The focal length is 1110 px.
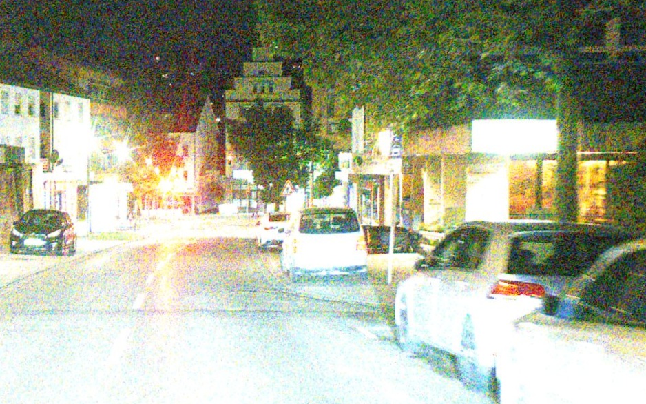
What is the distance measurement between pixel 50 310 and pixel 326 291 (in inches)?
256

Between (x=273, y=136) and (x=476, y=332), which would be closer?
(x=476, y=332)

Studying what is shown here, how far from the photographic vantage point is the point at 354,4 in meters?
22.1

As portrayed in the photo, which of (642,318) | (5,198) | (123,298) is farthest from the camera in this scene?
(5,198)

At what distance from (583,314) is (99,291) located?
14.7 meters

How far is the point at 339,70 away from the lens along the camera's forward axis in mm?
23782

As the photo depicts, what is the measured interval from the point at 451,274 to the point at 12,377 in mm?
4245

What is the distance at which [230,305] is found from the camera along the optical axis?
17.9 metres

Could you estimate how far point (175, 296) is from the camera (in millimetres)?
19711

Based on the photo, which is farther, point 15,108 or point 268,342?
point 15,108

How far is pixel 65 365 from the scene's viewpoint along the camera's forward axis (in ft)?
35.6

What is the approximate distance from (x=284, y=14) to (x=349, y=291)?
203 inches

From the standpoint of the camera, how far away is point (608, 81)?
29.6 m

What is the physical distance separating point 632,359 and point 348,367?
5.53 meters

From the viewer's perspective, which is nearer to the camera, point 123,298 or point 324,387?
point 324,387

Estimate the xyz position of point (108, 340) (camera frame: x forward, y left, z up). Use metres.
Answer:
(12.97, 2.54, -1.57)

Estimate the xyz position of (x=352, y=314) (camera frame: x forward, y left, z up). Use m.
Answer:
(16.87, -0.44, -1.60)

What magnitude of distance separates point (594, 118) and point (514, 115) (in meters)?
1.65

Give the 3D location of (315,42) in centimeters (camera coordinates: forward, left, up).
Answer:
(2216, 16, 301)

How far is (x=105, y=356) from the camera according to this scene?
11491 mm

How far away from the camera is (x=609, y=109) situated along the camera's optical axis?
24652 millimetres

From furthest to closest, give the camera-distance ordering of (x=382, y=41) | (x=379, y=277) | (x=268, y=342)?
(x=379, y=277) → (x=382, y=41) → (x=268, y=342)

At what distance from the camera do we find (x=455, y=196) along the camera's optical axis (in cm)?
3194
